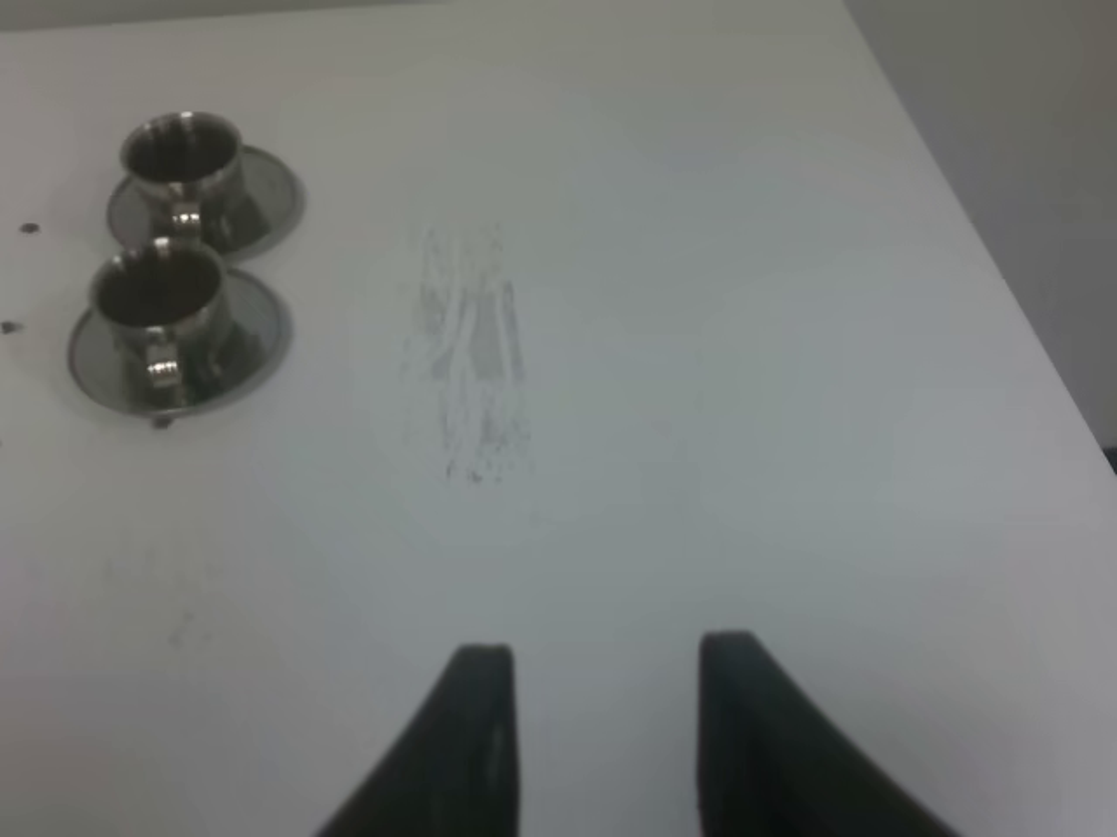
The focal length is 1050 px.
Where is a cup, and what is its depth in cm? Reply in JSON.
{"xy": [184, 157], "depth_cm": 53.3}
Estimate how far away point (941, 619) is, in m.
0.406
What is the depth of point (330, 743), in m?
0.369
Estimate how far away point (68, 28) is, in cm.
66.3
